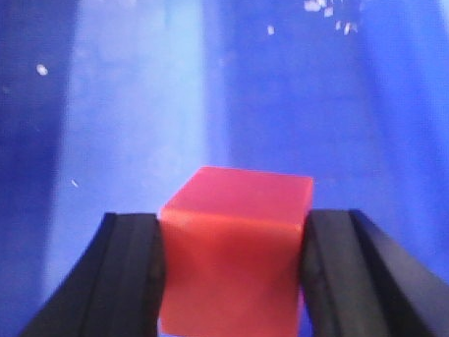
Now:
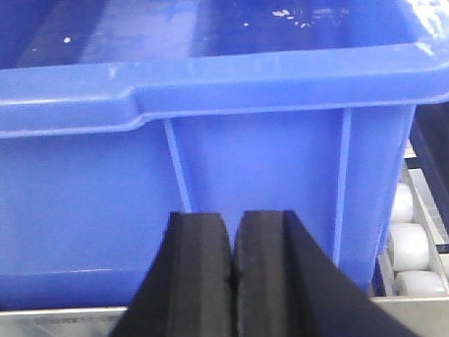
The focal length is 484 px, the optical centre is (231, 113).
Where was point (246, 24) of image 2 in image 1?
[270, 29]
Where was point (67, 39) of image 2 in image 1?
[42, 69]
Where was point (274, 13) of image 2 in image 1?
[306, 5]
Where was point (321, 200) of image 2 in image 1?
out of view
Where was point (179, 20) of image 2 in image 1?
[181, 21]
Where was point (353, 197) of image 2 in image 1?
out of view
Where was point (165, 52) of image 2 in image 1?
[173, 91]
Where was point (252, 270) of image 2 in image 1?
on the gripper
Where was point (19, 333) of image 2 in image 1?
out of view
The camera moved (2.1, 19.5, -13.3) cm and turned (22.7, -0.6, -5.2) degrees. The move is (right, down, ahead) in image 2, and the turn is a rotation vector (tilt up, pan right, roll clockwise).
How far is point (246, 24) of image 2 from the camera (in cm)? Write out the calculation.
Same point in image 1: (270, 29)
Lens distortion: small
Without the rotation = (270, 29) rotated by (-22.7, 0.6, 5.2) degrees = (274, 227)
Shift in y = 227 - 24 = 203 px
Pixels from centre = 227 - 113 = 114 px
Depth = (focal length × move down - pixels from centre × move ahead) / shift = (484 × 19.5 - 114 × (-13.3)) / 203 = (9438 - (-1516.2)) / 203 = 10954.2 / 203 = 54.0 cm
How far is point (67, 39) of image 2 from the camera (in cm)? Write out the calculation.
Same point in image 1: (42, 69)
Lens distortion: small
Without the rotation = (42, 69) rotated by (-22.7, 0.6, 5.2) degrees = (37, 247)
Shift in y = 247 - 39 = 208 px
Pixels from centre = 247 - 113 = 134 px
Depth = (focal length × move down - pixels from centre × move ahead) / shift = (484 × 19.5 - 134 × (-13.3)) / 208 = (9438 - (-1782.2)) / 208 = 11220.2 / 208 = 53.9 cm
